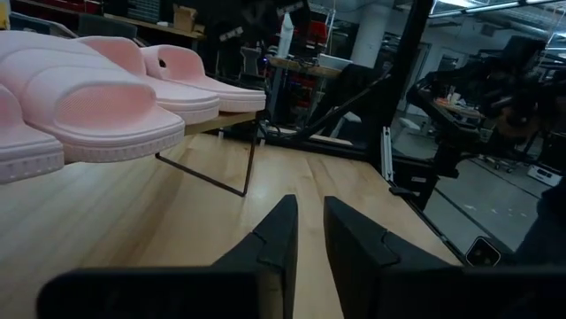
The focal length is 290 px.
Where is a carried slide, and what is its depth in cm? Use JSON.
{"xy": [191, 102], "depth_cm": 27.6}
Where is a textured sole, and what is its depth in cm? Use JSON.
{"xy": [19, 168], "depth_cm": 14.2}
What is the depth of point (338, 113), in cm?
74.5
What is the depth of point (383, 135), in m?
0.77
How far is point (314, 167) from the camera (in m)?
0.67
